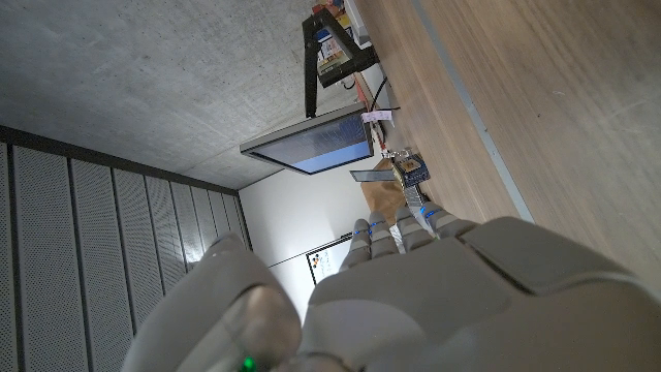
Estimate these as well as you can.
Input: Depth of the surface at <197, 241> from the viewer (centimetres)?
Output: 179.2 centimetres from the camera.
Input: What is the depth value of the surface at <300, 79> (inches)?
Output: About 56.0 inches.
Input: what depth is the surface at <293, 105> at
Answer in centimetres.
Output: About 162.1 centimetres from the camera.
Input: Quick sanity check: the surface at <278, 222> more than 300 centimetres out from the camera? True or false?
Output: False
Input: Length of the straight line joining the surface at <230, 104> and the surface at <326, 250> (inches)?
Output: 53.0 inches or so.
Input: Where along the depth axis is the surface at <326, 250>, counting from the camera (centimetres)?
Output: Roughly 213.5 centimetres from the viewpoint.
